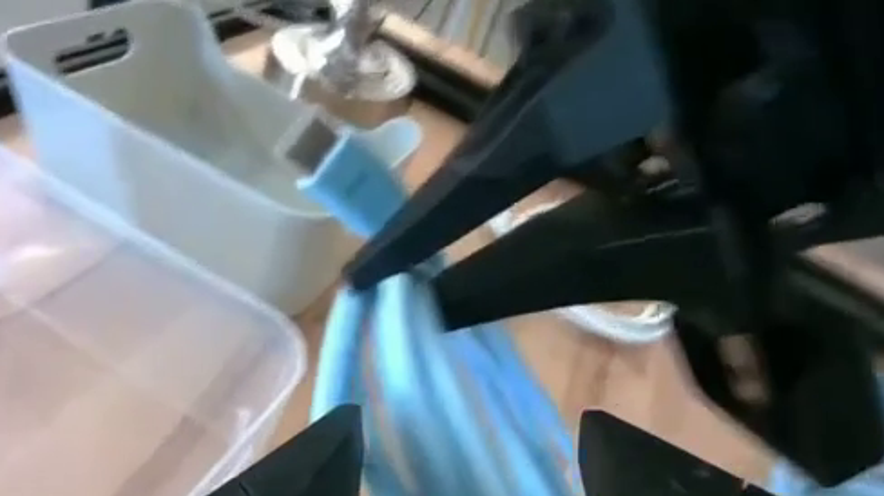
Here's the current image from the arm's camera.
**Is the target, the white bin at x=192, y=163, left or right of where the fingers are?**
Left

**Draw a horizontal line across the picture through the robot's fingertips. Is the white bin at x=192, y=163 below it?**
No

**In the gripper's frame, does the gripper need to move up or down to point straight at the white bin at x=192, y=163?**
Up

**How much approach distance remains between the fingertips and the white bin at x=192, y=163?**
18cm

